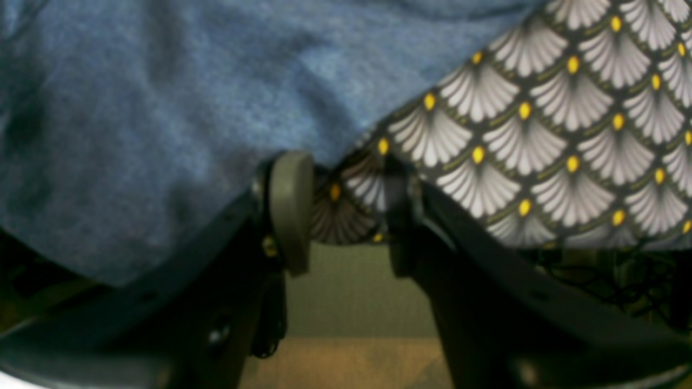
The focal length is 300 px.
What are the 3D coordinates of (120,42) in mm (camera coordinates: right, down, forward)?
(-83, -56, 108)

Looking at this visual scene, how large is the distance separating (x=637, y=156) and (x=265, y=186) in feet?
0.490

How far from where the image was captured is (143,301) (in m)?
0.054

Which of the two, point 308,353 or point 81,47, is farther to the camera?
point 308,353

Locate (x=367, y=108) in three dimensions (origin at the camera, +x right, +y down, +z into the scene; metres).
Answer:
(0.008, -0.034, 0.117)

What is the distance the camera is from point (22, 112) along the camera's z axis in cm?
10.7

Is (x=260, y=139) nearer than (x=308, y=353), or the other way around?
(x=260, y=139)

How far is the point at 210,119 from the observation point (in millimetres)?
107

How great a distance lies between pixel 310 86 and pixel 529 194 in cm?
9.9

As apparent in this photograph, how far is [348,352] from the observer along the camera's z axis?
89.8cm

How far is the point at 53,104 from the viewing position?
10.8 centimetres

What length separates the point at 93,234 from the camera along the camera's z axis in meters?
0.108

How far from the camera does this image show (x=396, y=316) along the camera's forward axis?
0.892m

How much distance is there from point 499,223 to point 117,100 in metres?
0.156

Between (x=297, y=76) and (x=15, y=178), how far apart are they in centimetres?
11.2

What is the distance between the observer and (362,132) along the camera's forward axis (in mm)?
117

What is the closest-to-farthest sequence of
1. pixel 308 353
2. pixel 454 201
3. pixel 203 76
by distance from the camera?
pixel 454 201
pixel 203 76
pixel 308 353

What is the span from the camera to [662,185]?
123 millimetres

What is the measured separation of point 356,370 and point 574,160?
3.145 feet

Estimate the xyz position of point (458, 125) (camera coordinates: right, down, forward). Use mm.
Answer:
(45, -28, 120)

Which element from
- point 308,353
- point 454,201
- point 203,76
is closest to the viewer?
point 454,201

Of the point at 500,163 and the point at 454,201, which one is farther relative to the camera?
the point at 500,163
